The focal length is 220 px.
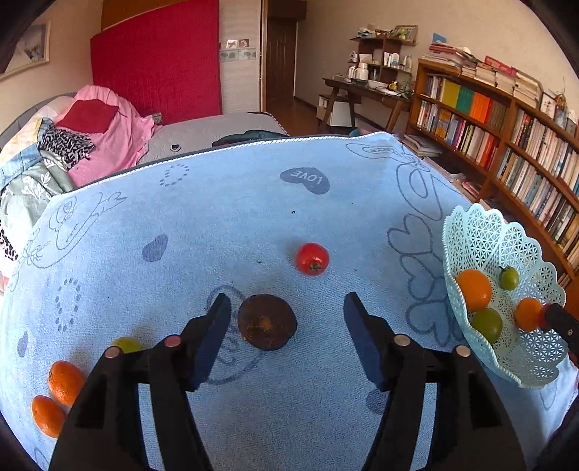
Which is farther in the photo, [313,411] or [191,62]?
[191,62]

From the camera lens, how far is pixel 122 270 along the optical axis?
18.1cm

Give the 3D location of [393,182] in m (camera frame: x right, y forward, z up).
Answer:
(0.161, 0.304, 0.087)

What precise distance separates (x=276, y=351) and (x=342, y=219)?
159mm

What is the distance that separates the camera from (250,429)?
4.13 inches

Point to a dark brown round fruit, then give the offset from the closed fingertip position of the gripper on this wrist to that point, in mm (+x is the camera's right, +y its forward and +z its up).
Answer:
(266,322), offset (-13, 6, -19)

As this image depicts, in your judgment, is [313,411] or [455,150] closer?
[313,411]

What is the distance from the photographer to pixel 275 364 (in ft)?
0.460

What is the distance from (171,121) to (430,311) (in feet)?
9.850

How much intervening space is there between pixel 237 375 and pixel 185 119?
2944mm

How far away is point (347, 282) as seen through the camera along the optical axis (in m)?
0.191

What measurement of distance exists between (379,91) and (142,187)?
1.771 m

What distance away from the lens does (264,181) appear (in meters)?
0.300

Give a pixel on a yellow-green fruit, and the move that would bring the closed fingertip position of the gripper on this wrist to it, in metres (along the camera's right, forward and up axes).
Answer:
(125, 344), offset (-0.115, -0.016, -0.040)

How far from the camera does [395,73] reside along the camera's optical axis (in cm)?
152.1

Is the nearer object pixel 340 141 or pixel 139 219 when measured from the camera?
pixel 139 219

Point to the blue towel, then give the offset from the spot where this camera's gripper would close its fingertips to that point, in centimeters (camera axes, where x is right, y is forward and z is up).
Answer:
(216,225), offset (-7.7, 10.4, 5.0)

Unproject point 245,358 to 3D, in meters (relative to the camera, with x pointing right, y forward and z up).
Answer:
(-0.030, 0.142, -0.086)

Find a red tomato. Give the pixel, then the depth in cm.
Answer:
(312, 258), 18.3 cm

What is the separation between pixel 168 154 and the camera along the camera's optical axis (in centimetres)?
116.2

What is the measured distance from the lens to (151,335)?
0.144 metres
